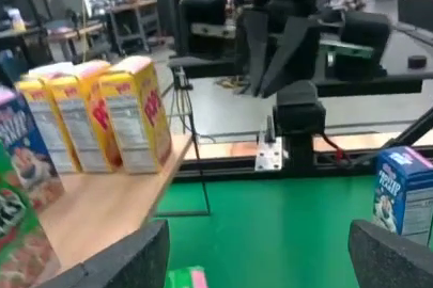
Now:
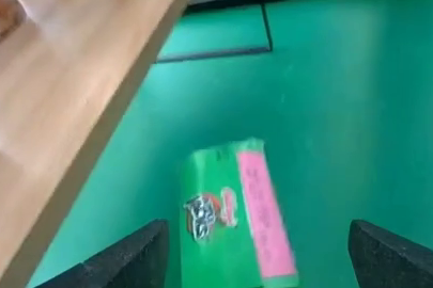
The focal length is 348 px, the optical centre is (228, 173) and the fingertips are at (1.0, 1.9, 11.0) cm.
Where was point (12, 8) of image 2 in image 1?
[58, 187]
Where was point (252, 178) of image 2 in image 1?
[198, 283]
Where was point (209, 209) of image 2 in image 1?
out of view
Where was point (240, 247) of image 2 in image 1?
out of view
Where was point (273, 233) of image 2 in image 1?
out of view
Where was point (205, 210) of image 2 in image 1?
out of view
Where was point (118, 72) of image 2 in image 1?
[132, 229]
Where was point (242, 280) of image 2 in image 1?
out of view
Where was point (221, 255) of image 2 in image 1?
out of view
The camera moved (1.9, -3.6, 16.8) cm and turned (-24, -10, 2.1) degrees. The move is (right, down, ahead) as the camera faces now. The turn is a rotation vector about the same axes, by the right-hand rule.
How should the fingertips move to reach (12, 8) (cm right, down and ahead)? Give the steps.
In image 1: (58, 187)
Lens distortion: small
Without the rotation = (58, 187) rotated by (24, 10, -2.1) degrees = (118, 44)
Parallax in x = 118 - 12 = 106 px
Pixels from centre = 118 - 228 = -110 px
Depth = (focal length * move right - pixels from centre * move ahead) / parallax = (348 * 1.9 - (-110) * 16.8) / 106 = (661.2 - (-1848)) / 106 = 2509.2 / 106 = 23.7 cm
Right of the camera ≈ -15.0 cm
Down from the camera ≈ -11.5 cm
From the fingertips = (right, down, depth) - fingertips = (-15.0, -11.5, 23.7) - (1.0, 1.9, 11.0) = (-16.0, -13.4, 12.7) cm
Would closing now pinch that exact spot? no
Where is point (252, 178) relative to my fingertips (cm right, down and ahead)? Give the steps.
In image 1: (198, 283)
Lens distortion: too large to triangulate
Depth ≈ 13.3 cm
Right of the camera = (x - centre x) * depth / focal length = (252 - 228) * 13.3 / 348 = 0.9 cm
Down from the camera = (y - centre y) * depth / focal length = (178 - 173) * 13.3 / 348 = 0.2 cm
From the fingertips = (right, down, depth) - fingertips = (0.9, 0.2, 13.3) - (1.0, 1.9, 11.0) = (-0.1, -1.7, 2.3) cm
Would closing now pinch that exact spot? no
